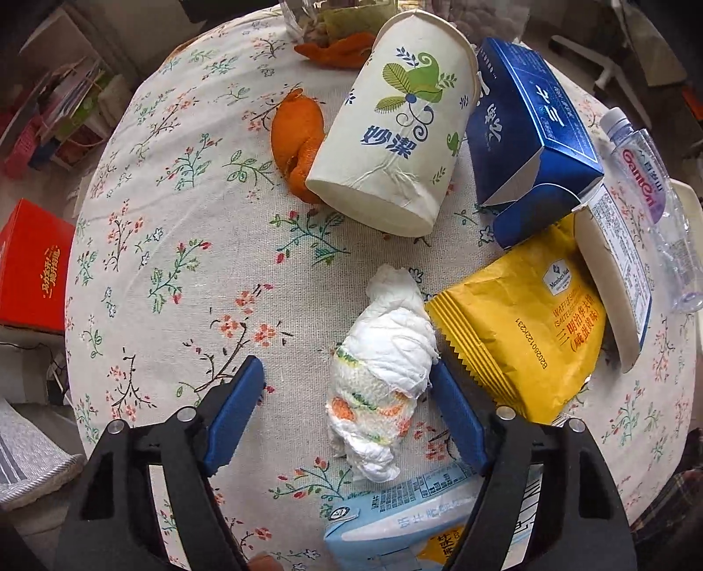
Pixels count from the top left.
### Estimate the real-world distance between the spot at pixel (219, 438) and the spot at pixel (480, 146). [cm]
17.5 centimeters

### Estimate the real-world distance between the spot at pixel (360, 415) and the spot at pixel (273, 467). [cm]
6.4 centimeters

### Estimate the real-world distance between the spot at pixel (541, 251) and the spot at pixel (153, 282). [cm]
21.1 centimeters

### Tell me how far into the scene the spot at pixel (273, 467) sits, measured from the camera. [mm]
110 millimeters

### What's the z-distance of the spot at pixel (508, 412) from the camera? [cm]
7.0 centimeters

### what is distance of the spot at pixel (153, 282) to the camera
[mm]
135 millimeters

